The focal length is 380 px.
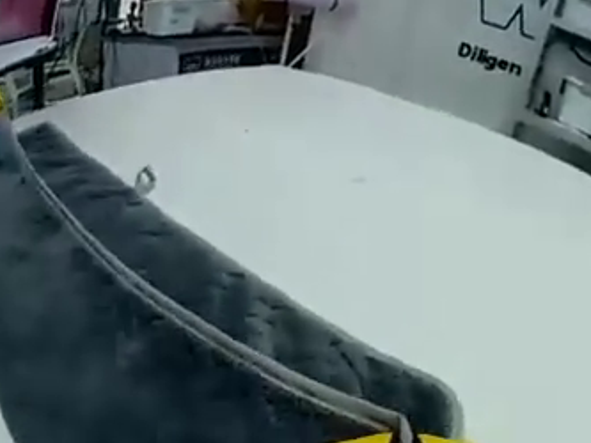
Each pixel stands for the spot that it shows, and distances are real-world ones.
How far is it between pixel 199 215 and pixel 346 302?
17.2 cm

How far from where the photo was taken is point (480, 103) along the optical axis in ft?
7.489

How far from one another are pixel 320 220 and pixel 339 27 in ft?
8.645

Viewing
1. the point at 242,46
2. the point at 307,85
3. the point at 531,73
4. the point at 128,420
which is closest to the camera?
the point at 128,420

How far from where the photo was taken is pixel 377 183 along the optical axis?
0.458 m

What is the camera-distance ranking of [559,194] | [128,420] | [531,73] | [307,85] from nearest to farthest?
1. [128,420]
2. [559,194]
3. [307,85]
4. [531,73]

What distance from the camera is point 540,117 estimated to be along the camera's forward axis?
1599 millimetres

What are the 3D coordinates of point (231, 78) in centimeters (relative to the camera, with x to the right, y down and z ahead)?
(-19.0, -38.0, 95.7)

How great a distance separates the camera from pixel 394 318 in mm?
261

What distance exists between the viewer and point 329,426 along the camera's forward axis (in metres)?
0.143

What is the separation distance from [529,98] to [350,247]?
7.730ft

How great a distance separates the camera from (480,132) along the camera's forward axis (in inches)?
32.15

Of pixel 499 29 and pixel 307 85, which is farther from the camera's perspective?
pixel 499 29

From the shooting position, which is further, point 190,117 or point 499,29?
point 499,29

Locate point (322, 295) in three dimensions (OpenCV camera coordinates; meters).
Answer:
(0.019, 0.055, 0.278)

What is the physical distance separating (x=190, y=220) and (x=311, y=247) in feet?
0.393

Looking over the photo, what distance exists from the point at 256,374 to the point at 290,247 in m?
0.171

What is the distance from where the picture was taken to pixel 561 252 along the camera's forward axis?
0.363 metres

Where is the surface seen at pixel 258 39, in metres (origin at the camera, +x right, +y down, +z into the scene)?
(-0.336, -1.272, 2.440)

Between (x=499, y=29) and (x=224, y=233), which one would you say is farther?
(x=499, y=29)

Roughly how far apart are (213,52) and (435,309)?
2.415m

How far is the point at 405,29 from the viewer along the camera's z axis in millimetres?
2358

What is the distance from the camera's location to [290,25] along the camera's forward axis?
238.7 cm
